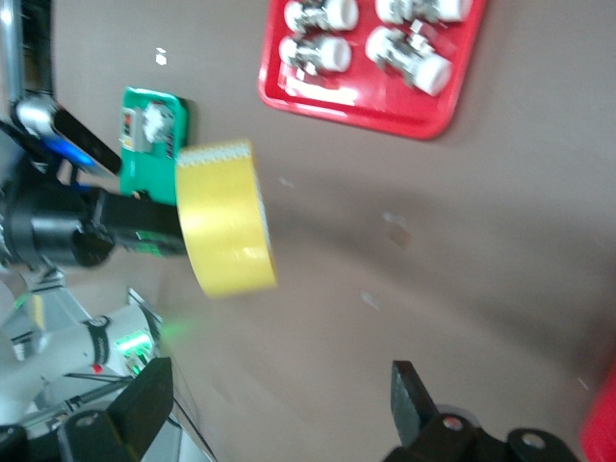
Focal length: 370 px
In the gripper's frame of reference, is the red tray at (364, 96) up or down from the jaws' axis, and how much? 20.7 cm up
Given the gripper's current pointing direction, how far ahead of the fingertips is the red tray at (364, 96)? 38.1 cm
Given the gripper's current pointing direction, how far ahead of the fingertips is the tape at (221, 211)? 8.8 cm
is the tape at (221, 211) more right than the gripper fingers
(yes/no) no
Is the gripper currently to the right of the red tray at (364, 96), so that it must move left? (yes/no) no
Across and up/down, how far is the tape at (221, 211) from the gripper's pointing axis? 4.6 cm left / 6.4 cm up
